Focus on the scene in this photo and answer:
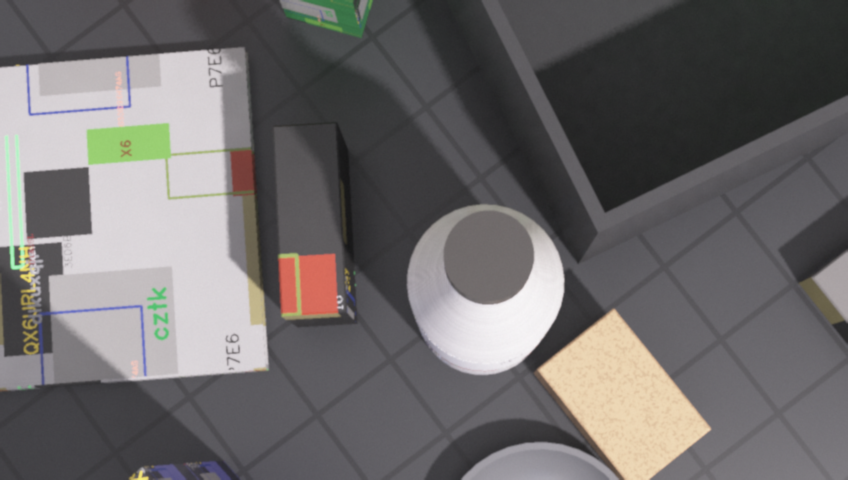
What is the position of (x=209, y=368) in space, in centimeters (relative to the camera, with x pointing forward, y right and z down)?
(77.4, -9.8, 5.9)

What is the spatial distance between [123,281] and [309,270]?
109mm

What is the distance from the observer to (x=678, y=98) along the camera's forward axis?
0.793 meters

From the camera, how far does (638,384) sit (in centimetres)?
73.8

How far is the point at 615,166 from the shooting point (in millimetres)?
790

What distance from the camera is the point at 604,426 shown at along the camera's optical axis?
2.415ft

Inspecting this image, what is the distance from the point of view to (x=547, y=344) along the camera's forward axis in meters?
0.784

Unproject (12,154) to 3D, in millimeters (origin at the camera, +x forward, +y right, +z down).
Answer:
(788, -191, -40)

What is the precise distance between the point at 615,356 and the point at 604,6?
0.562 ft

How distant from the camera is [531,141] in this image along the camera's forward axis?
29.13 inches

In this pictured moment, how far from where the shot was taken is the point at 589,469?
760mm

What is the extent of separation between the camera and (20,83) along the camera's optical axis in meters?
0.792

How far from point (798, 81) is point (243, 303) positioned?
0.912 ft

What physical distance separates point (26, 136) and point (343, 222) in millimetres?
167
